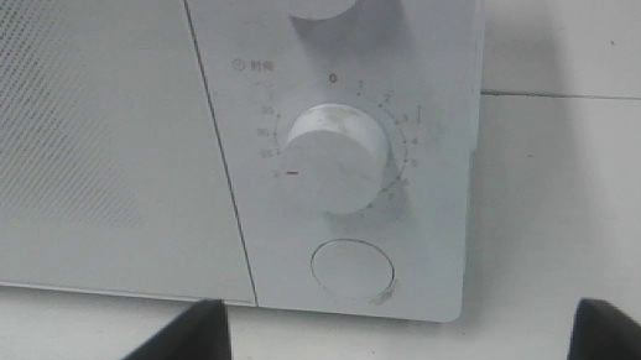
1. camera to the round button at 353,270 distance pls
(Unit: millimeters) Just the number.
263
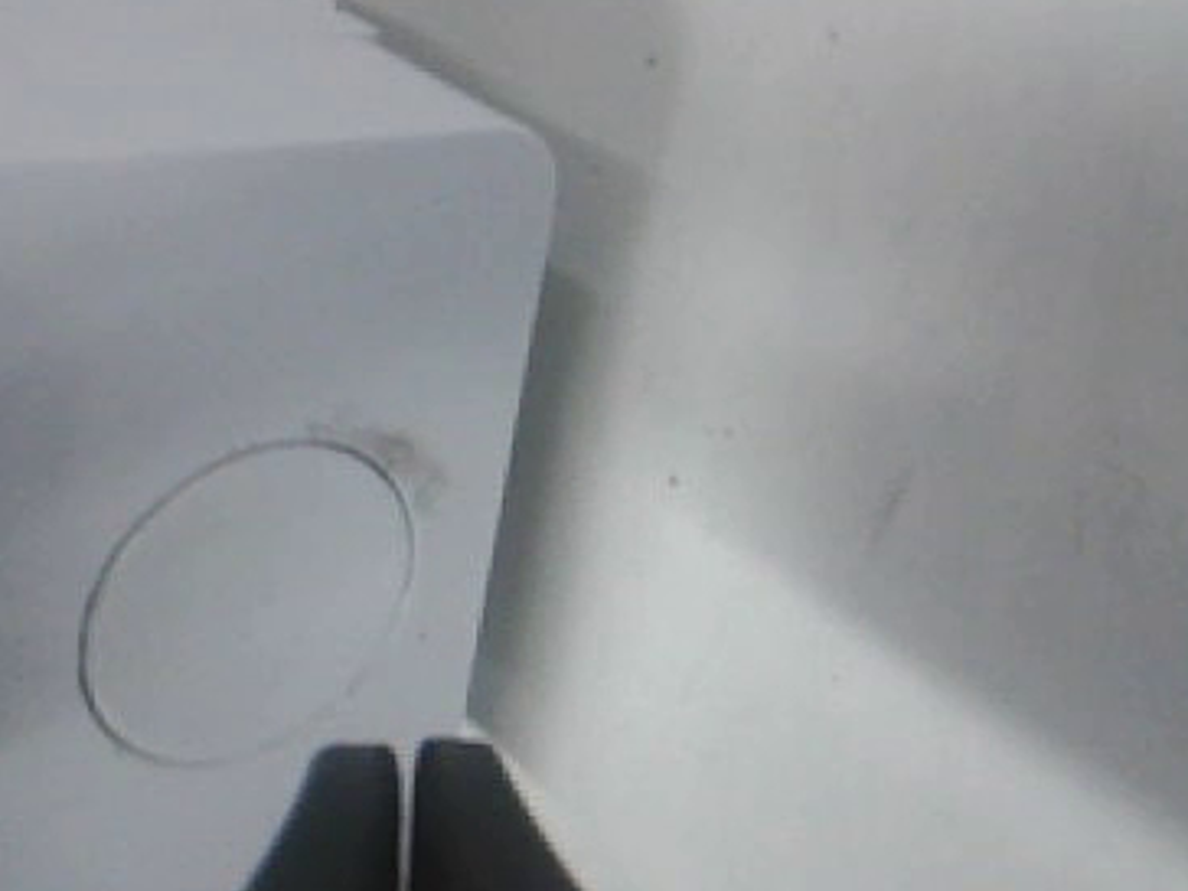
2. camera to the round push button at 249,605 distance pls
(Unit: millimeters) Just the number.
152
